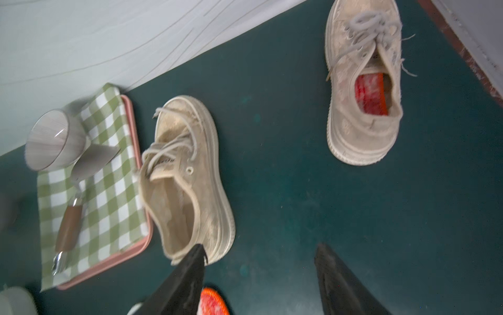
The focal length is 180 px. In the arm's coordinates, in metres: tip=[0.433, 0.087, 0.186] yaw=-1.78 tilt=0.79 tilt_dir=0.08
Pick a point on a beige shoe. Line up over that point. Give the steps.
Beige shoe: at (194, 173)
Where the gripper would land: (287, 228)
Error right in the image ≈ -0.106 m
Error up in the image ≈ 0.063 m
Image right, in the arm's axes = (cos(yaw), sin(yaw)) = (cos(-1.78), sin(-1.78)) = (-0.208, -0.978)
Image up, in the arm's axes = (-sin(yaw), cos(yaw)) = (0.978, -0.208)
Move = error right * image right + error up * image up = -0.106 * (-0.208, -0.978) + 0.063 * (0.978, -0.208) = (0.084, 0.091) m
New position = tip + move = (0.433, 0.087) + (0.084, 0.091) = (0.517, 0.178) m
Distance to move = sqrt(0.084^2 + 0.091^2) = 0.124 m
Lined up to begin with (within 0.02 m)? 0.124 >= 0.02, so no
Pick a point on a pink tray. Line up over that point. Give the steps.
Pink tray: at (119, 257)
Where the gripper would land: (287, 228)
Error right in the image ≈ -0.294 m
Error up in the image ≈ -0.055 m
Image right, in the arm's axes = (cos(yaw), sin(yaw)) = (cos(-1.78), sin(-1.78)) = (-0.208, -0.978)
Image up, in the arm's axes = (-sin(yaw), cos(yaw)) = (0.978, -0.208)
Move = error right * image right + error up * image up = -0.294 * (-0.208, -0.978) + (-0.055) * (0.978, -0.208) = (0.007, 0.299) m
New position = tip + move = (0.433, 0.087) + (0.007, 0.299) = (0.440, 0.386) m
Distance to move = sqrt(0.007^2 + 0.299^2) = 0.299 m
Lined up to begin with (within 0.02 m)? 0.299 >= 0.02, so no
